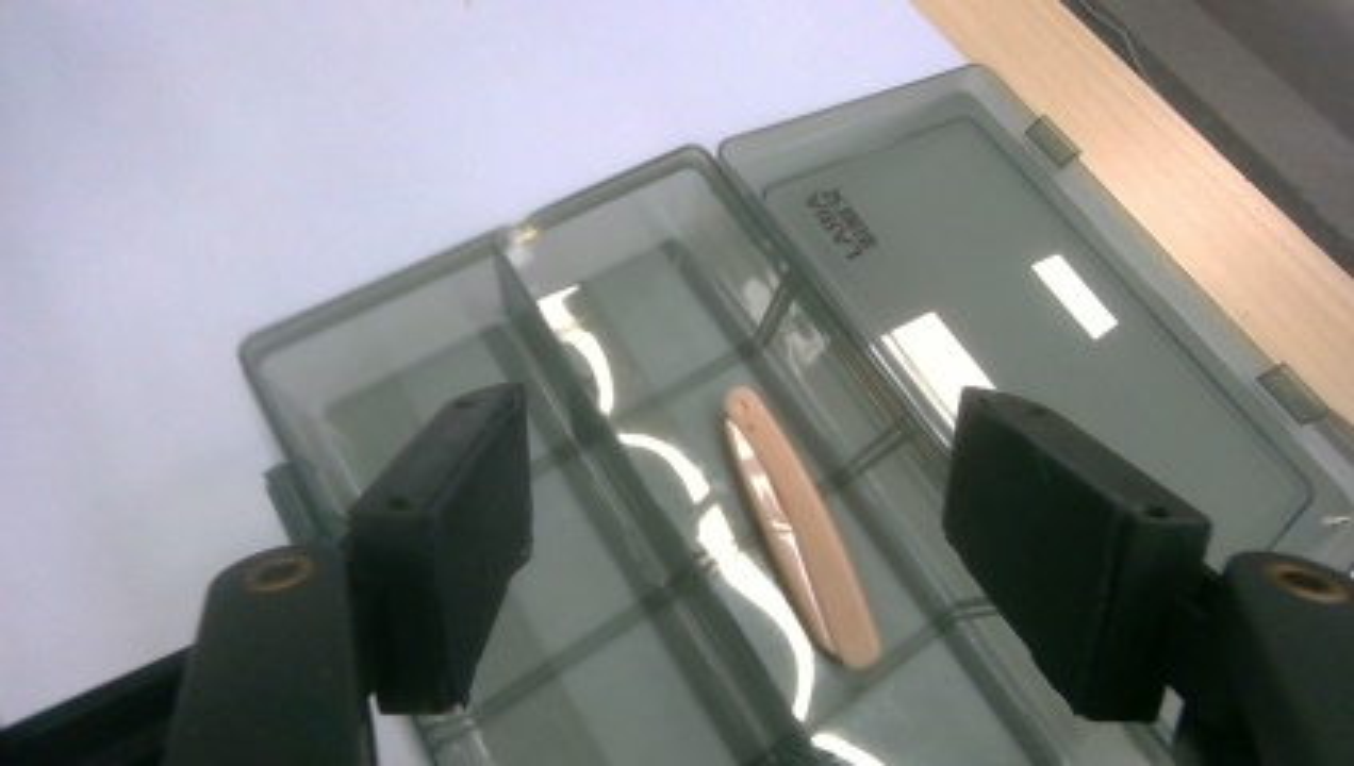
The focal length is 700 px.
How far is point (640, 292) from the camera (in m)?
0.218
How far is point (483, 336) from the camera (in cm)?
20.6
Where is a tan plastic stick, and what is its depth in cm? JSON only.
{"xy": [796, 525], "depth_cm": 18.6}
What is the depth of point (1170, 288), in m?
0.234
